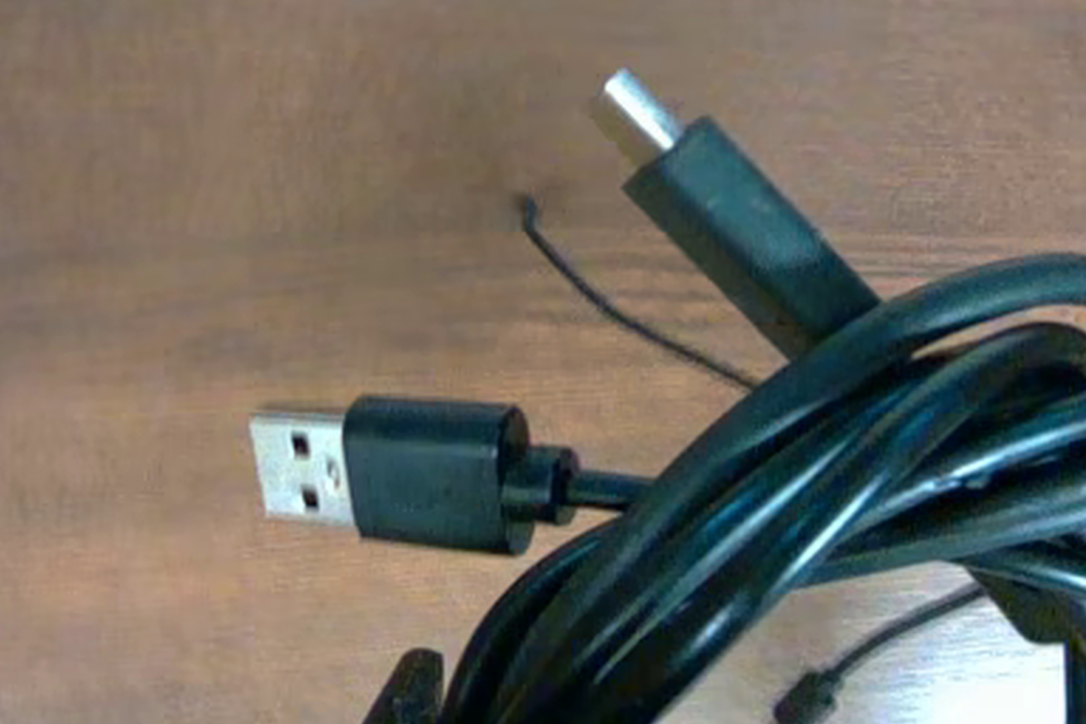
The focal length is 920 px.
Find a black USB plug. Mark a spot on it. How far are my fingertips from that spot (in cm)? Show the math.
Where the fingertips would meet: at (518, 705), depth ≈ 9.5 cm
Black USB plug: at (422, 473), depth ≈ 10.0 cm
Forward = object depth − fingertip depth = 10.0 − 9.5 = 0.5 cm
Right of the fingertips ≈ -1.0 cm
Down from the fingertips ≈ -2.4 cm
Distance = √(forward² + right² + down²) = √(0.5² + (-1.0)² + (-2.4)²) = 2.6 cm
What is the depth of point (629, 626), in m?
0.080
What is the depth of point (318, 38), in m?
0.331
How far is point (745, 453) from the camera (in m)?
0.082
